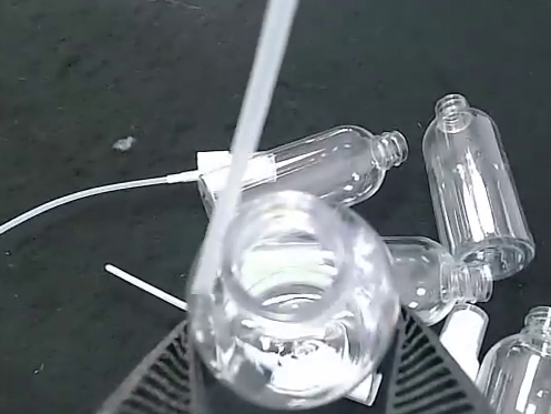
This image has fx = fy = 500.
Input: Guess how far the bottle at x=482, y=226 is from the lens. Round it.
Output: I'd say 0.23 metres.
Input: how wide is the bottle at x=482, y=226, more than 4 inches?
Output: Nope.
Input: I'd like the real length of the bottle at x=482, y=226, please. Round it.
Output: Around 0.10 metres long.
